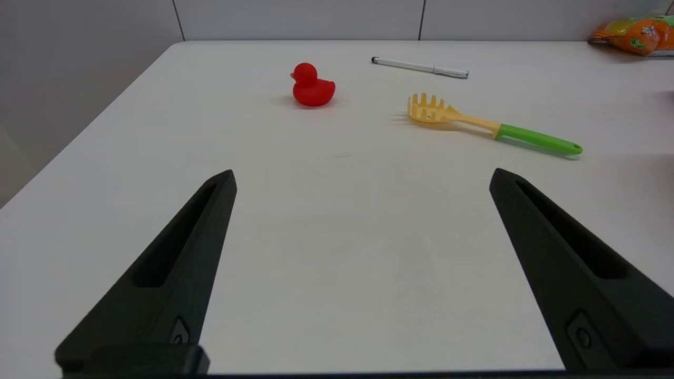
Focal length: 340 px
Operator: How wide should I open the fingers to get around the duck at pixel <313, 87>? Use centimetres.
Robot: about 3.7 cm
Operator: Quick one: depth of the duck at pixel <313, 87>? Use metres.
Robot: about 0.391 m
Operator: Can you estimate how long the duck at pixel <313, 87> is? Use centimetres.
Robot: about 5.2 cm
